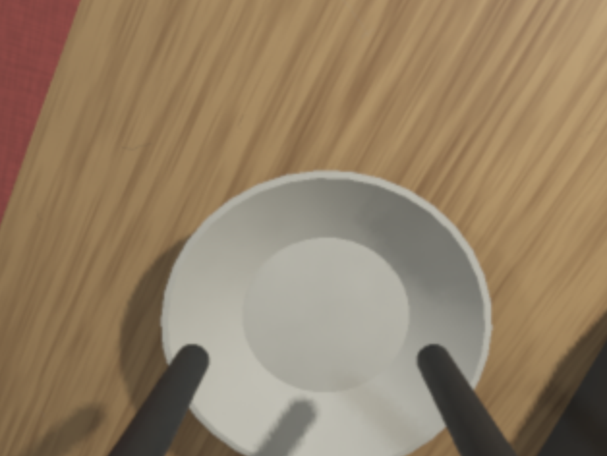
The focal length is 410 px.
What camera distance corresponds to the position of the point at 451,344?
19.5 cm

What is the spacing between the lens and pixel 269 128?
0.632ft

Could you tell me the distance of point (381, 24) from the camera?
0.597 feet

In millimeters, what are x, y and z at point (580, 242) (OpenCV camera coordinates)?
(139, 8, 198)

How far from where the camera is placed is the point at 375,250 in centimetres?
19.8

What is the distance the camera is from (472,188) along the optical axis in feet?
0.640

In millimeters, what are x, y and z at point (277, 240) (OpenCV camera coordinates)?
(-12, 6, 196)

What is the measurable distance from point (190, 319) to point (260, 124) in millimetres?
98

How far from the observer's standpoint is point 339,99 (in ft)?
0.620

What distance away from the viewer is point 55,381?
0.732 feet

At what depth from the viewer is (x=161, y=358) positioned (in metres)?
0.218
